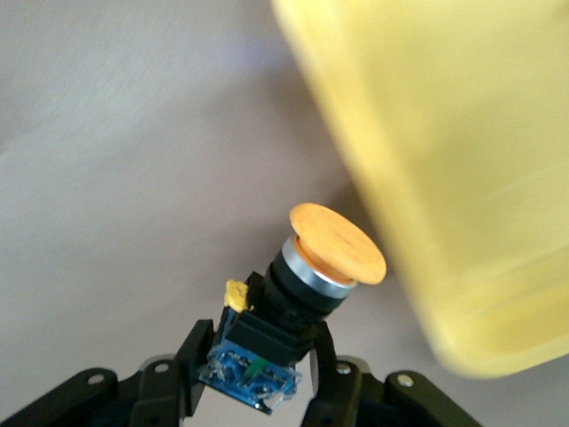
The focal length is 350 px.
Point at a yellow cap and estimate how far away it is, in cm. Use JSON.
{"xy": [331, 244], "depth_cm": 11.8}
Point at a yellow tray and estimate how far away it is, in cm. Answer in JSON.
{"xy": [441, 97], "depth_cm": 17.1}
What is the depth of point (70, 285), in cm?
20.8
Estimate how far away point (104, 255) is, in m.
0.201
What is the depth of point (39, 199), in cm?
18.7
